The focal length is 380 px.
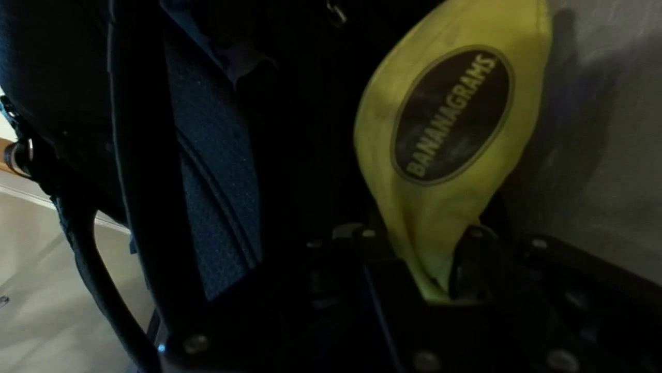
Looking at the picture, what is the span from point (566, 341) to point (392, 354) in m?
0.034

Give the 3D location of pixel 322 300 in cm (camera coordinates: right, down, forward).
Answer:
(-0.3, 3.6, 12.1)

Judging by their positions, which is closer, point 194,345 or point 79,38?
point 194,345

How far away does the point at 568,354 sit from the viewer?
7.0 cm

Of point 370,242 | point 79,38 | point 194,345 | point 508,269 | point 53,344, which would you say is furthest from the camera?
point 53,344

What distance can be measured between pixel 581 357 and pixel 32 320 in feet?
8.639

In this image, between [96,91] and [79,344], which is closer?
[96,91]

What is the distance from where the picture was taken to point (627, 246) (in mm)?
176

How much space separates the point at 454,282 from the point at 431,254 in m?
0.012

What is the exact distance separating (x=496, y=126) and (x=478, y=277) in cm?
5.5

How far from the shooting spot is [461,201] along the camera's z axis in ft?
0.429

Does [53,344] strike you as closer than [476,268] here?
No

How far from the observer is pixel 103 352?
1.979m

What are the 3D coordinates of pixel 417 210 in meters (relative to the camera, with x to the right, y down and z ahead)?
(0.030, 0.008, 0.136)

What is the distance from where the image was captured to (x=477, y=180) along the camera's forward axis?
0.130 meters

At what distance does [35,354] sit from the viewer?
1918 millimetres

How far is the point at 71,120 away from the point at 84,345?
2.181 m

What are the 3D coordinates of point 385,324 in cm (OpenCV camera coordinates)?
(1.1, 2.8, 7.8)

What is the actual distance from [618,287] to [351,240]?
7.5 centimetres

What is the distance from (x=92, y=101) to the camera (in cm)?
30.7

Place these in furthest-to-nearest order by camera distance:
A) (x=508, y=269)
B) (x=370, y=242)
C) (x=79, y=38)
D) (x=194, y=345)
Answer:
(x=79, y=38) → (x=370, y=242) → (x=508, y=269) → (x=194, y=345)

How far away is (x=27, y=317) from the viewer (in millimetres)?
2021

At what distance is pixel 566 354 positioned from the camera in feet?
0.229
